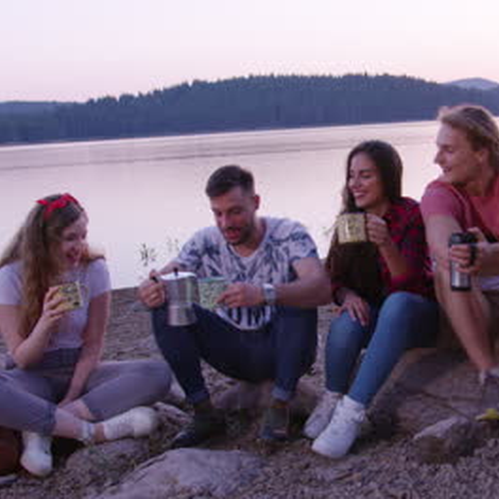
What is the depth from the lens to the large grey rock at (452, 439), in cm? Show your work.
Edge pixels: (416, 455), (483, 423)
Actual size parallel to the image plane ≈ 28.2 cm
Apparent size = √((483 − 416)² + (455 − 423)²) = 74 px
Focal length ≈ 880 px
Distance = focal length × actual size / apparent size = 880 × 28.2 / 74 = 335.4 cm
